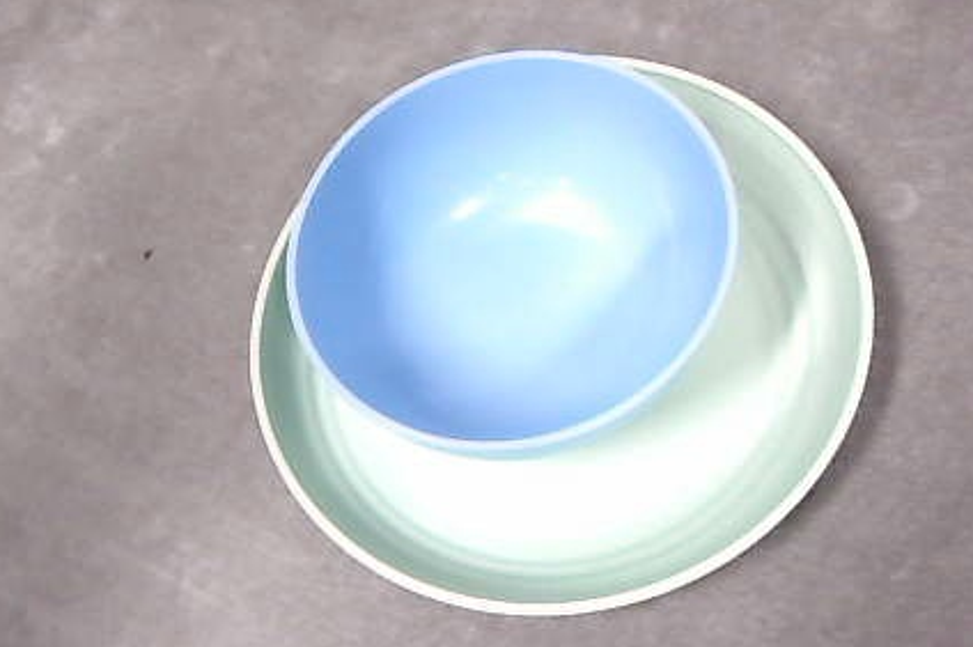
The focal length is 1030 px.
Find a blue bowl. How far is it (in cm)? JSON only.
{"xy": [517, 235], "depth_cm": 37.9}
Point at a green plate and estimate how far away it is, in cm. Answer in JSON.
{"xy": [597, 524], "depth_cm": 33.3}
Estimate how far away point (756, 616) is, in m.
0.317
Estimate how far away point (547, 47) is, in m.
0.407
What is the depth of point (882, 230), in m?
0.349
